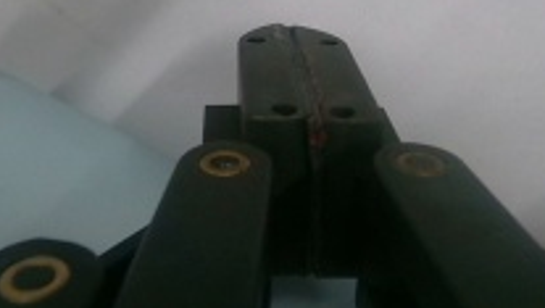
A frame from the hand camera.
Q: At what distance from the camera does the point at 111,130 appear, in mm?
A: 107 mm
Q: Is the point at 364,146 or the point at 430,103 the nearer one?
A: The point at 364,146
Q: How far back from the lens is the point at 388,38, in mm?
A: 113 mm
Q: Which is the more faraway one, the point at 367,122 or the point at 491,32?
A: The point at 491,32
Q: the depth at the point at 519,38, in mm?
A: 115 mm
Q: Next, the distance between the point at 111,130 and the point at 367,122. Measure in mm.
A: 54 mm
